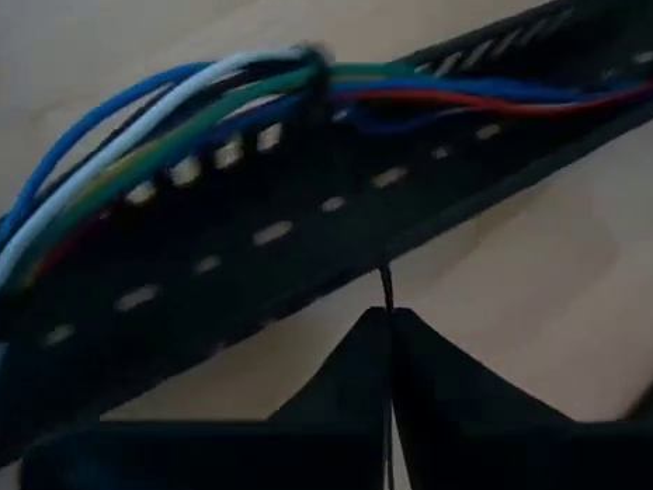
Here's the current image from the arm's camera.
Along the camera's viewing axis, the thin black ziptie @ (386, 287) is 168 mm out.
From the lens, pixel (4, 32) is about 164 mm away.
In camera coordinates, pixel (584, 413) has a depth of 178 mm.
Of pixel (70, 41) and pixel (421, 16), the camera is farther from pixel (421, 16).
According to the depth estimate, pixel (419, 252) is 177 mm from the camera.
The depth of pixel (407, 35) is 194 mm.
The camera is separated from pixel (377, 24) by 192 mm.
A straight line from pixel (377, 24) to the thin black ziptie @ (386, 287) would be 111 mm long.
